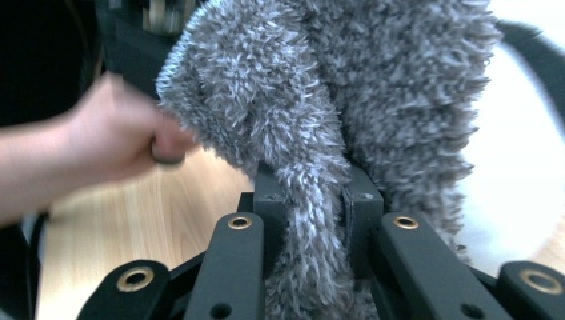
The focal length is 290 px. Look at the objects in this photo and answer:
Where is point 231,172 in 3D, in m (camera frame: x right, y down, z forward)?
(-0.053, 0.014, 0.302)

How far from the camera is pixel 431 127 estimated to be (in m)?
0.079

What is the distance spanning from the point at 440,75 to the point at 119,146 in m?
0.182

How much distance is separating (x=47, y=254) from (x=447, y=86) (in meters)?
0.342

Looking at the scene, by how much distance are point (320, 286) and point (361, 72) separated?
0.208 feet

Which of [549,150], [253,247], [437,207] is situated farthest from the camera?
[549,150]

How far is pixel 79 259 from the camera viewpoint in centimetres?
25.9

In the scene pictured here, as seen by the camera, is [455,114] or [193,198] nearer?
[455,114]

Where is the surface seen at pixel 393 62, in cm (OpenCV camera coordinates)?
(3.2, -2.8, 8.2)

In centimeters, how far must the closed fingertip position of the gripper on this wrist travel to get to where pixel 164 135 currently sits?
10.9

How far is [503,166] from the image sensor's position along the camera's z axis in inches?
10.26

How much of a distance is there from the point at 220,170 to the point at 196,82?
0.721 ft

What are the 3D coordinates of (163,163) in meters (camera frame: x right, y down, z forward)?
(-0.086, 0.003, 0.210)

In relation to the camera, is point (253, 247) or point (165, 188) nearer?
point (253, 247)

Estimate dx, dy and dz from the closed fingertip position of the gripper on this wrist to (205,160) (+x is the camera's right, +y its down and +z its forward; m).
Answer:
(-0.092, -0.005, 0.207)

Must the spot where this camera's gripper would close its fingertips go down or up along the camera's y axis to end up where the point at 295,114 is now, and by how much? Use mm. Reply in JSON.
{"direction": "up", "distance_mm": 20}

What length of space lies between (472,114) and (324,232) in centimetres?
4.9

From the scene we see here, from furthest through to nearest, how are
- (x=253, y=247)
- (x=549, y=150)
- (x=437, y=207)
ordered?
(x=549, y=150) → (x=437, y=207) → (x=253, y=247)

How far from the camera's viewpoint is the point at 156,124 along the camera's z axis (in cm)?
17.5

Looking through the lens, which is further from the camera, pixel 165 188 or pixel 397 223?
pixel 165 188

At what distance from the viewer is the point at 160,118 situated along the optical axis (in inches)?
6.79

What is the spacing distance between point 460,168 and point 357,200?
0.030m

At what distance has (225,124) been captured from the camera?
93 millimetres

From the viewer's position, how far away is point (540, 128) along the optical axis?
0.929 feet

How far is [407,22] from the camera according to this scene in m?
0.077

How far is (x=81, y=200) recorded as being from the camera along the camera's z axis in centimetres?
30.6

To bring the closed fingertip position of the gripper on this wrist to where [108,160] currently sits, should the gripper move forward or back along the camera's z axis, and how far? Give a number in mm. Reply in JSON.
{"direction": "forward", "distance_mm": 81}
